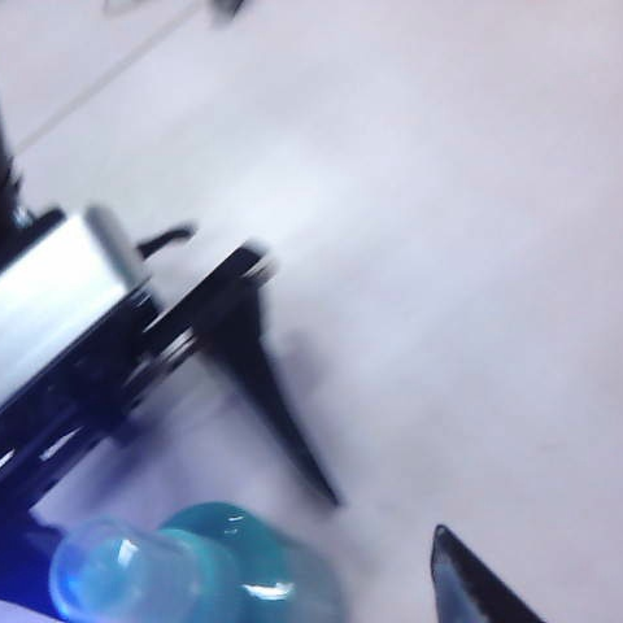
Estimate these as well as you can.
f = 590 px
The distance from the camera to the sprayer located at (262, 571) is 15.4 cm.
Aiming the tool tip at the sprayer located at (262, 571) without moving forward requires 0.8 cm to the right and 5.7 cm down.
